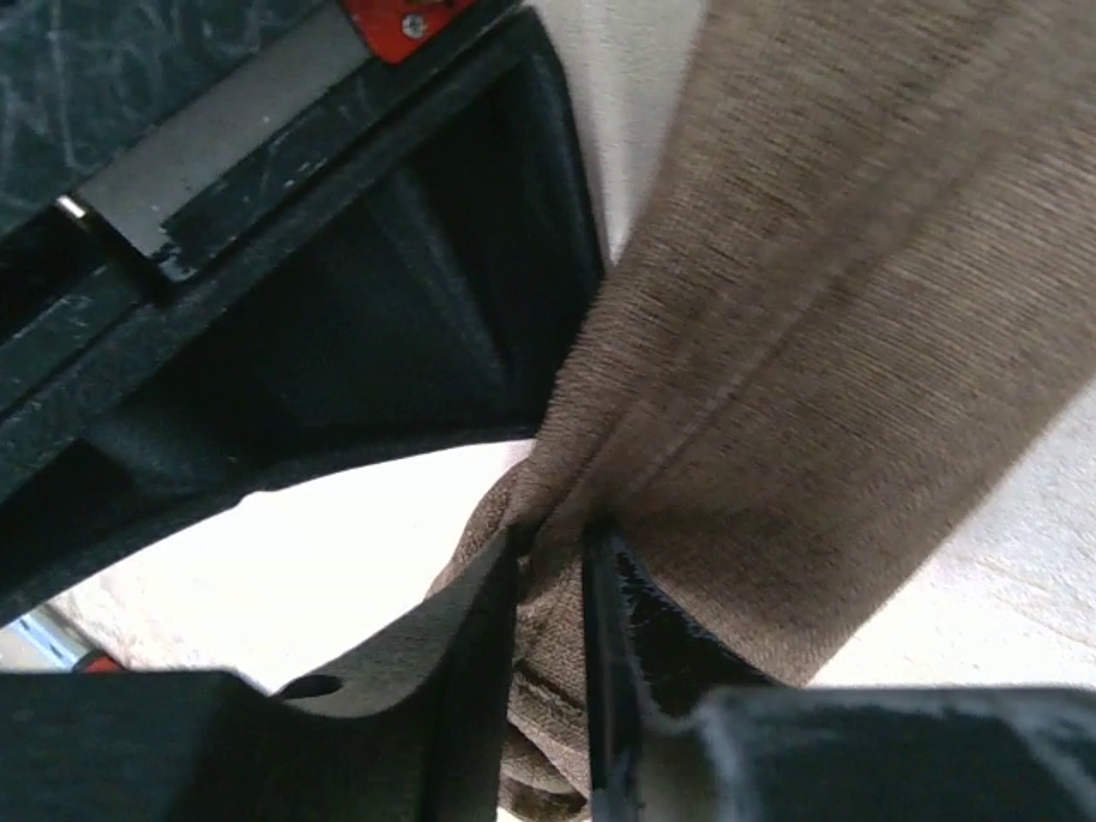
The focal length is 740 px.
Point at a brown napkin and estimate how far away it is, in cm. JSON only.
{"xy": [958, 175], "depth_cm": 11.4}
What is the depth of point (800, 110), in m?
0.11
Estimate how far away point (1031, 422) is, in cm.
12.5
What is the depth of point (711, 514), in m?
0.15
